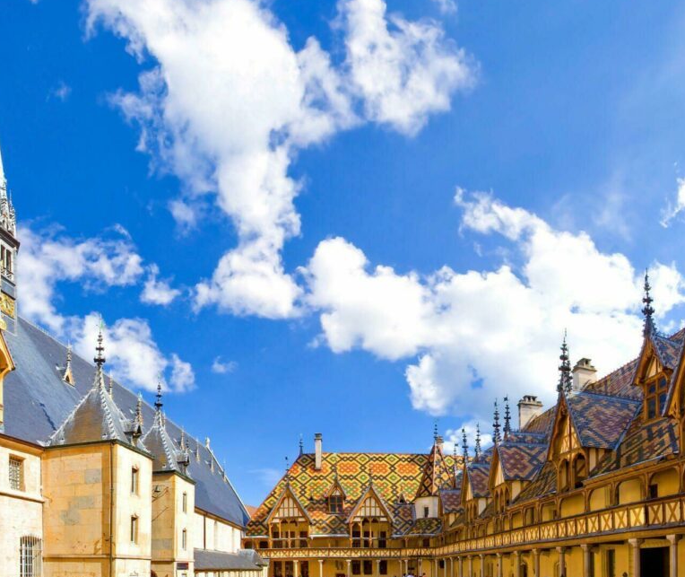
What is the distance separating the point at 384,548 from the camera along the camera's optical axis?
66574 mm

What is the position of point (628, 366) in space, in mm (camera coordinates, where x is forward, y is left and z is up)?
(40887, -13928, -3801)

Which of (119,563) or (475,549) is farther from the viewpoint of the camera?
(475,549)

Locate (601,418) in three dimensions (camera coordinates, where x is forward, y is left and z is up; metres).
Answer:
(31.04, -9.57, -4.81)

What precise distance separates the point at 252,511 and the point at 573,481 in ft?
171

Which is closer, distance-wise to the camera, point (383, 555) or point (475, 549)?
point (475, 549)

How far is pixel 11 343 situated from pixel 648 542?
2333cm

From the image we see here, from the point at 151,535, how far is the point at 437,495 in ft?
132

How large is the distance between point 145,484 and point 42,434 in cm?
392

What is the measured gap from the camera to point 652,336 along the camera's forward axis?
1117 inches

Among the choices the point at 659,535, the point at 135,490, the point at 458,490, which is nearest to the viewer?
the point at 659,535

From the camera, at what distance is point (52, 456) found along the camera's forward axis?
87.6ft

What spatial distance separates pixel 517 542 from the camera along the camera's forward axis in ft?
120

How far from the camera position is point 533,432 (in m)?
53.6

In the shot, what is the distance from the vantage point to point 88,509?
25888mm

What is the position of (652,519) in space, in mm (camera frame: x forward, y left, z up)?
(23569, -8676, -6453)

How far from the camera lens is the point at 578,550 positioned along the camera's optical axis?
1295 inches

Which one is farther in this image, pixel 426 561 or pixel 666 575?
pixel 426 561

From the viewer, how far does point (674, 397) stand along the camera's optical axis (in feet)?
78.7

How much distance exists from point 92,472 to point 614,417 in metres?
18.6

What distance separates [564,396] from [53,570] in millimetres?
19143

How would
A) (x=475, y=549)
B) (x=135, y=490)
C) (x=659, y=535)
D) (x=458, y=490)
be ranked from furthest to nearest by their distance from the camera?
1. (x=458, y=490)
2. (x=475, y=549)
3. (x=135, y=490)
4. (x=659, y=535)

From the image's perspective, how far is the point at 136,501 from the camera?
2764 cm
